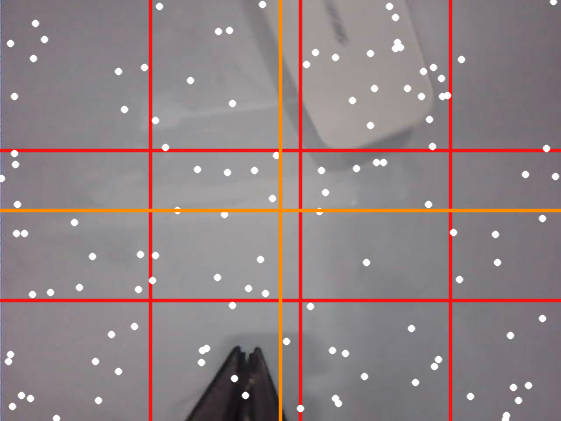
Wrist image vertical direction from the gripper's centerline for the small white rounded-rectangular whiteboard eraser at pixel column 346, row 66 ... up
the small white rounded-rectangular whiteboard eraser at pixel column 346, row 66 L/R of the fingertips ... right
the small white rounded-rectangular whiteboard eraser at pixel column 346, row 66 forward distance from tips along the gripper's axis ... 6.0 inches
